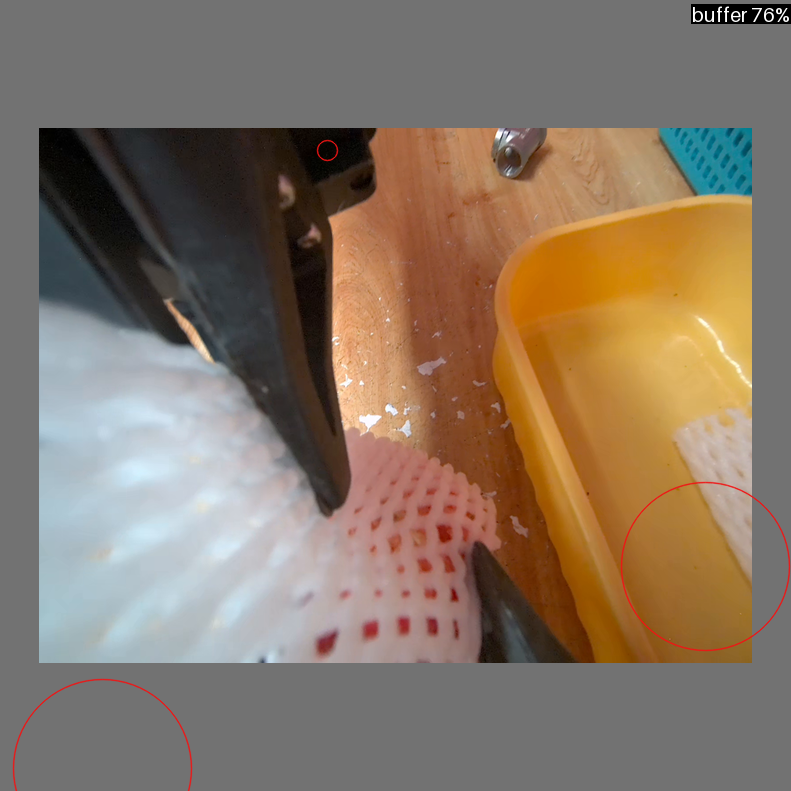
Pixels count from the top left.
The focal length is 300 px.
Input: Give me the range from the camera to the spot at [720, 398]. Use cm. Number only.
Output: 17.8
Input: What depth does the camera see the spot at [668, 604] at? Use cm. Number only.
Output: 14.4
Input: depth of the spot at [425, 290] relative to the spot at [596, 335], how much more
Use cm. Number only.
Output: 3.1
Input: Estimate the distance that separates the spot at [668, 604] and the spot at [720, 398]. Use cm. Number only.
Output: 11.3
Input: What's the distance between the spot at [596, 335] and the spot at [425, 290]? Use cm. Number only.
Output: 12.0
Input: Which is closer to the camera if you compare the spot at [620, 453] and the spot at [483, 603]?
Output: spot at [483, 603]
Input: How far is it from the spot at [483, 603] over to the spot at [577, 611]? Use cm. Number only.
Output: 10.2
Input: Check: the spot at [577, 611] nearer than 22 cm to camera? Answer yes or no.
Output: yes
